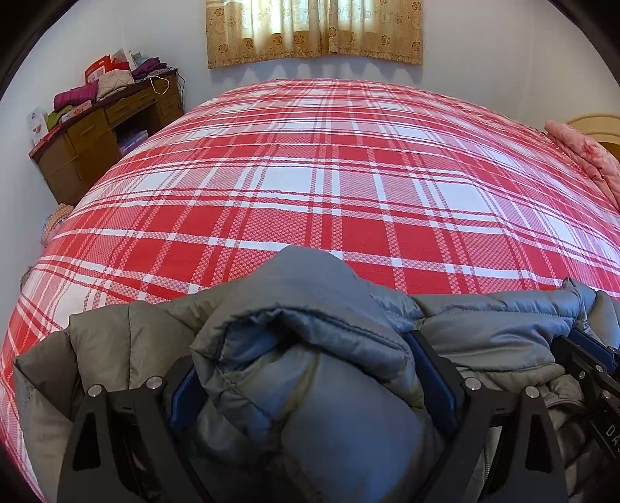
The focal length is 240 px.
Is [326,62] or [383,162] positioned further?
[326,62]

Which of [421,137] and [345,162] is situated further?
[421,137]

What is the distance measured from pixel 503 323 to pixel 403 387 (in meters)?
0.080

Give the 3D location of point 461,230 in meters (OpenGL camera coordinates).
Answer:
(0.113, 0.027, -0.153)

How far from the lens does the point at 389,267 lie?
133mm

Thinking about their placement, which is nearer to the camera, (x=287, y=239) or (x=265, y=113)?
(x=287, y=239)

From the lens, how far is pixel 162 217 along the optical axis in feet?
0.568

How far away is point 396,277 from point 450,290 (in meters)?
0.034

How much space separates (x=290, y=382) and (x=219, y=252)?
10.3cm

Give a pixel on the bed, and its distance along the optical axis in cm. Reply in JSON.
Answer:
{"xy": [329, 174], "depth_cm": 20.0}

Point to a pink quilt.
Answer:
(581, 154)

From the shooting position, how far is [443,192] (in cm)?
18.5

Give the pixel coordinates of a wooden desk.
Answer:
(104, 131)

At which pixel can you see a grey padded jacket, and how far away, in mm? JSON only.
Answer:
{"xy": [310, 309], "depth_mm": 71}

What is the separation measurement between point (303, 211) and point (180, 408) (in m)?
0.142

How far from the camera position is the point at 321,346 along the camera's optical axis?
0.072 meters

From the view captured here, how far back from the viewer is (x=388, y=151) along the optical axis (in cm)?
23.4

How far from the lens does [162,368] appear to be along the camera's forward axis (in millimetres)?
92

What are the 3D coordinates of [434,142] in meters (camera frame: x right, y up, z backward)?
(0.167, 0.169, -0.264)

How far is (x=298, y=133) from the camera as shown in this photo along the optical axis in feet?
0.885

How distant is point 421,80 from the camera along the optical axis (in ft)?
3.945
